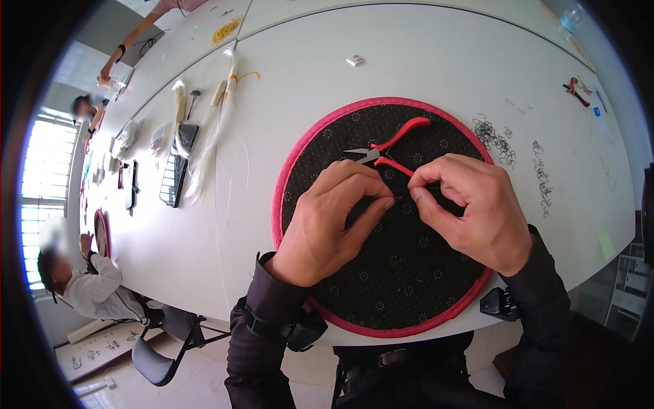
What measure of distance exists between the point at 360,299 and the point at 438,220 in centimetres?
13.6

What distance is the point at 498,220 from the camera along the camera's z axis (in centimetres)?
12.1

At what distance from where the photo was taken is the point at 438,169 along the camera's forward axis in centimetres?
14.7

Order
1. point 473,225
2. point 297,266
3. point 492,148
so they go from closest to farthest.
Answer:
point 473,225
point 297,266
point 492,148

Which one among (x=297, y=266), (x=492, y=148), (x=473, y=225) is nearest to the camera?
(x=473, y=225)

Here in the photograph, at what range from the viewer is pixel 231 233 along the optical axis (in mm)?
287

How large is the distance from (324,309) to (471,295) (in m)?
0.19

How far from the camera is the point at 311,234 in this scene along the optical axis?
160 millimetres

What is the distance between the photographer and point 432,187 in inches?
7.04

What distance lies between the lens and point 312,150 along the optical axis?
0.25m

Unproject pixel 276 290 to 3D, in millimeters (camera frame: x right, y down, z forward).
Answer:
(-62, 71, 184)

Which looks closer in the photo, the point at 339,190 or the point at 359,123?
the point at 339,190

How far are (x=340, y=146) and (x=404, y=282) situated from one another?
0.18 meters

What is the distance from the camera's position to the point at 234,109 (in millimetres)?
285

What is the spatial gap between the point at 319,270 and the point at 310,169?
0.419 ft

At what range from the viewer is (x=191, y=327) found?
75.3 cm

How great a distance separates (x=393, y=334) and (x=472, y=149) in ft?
0.83

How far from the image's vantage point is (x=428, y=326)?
0.22 m

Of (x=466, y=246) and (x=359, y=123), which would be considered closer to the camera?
(x=466, y=246)

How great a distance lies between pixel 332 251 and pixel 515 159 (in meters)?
0.28

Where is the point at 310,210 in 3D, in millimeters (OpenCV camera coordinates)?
(-23, -4, 160)

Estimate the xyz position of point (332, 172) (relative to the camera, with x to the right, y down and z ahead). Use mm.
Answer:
(-7, -37, 176)

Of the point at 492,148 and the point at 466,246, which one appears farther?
the point at 492,148
